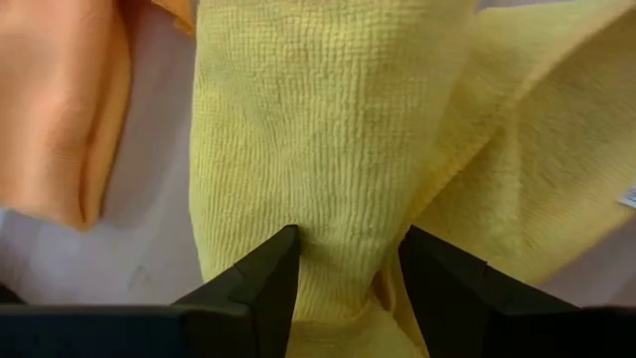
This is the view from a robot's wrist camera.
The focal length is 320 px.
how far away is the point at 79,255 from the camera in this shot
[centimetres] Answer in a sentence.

Looking through the camera, the point at 79,255 is about 17.7 cm away.

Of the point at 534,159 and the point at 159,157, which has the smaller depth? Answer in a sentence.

In this photo, of the point at 534,159 and the point at 159,157, the one closer to the camera is the point at 534,159.

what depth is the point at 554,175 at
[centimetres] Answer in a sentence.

The estimated depth of the point at 554,175 from the camera is 11.5 cm.

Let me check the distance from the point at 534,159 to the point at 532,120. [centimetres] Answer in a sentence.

A straight line from the point at 534,159 to the point at 532,120 would be 1.4 cm long.

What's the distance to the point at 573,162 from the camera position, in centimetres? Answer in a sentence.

From the lens, the point at 573,162 is about 11.3 cm away.

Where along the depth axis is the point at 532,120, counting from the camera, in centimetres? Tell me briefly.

The point at 532,120 sits 11.2 cm from the camera.

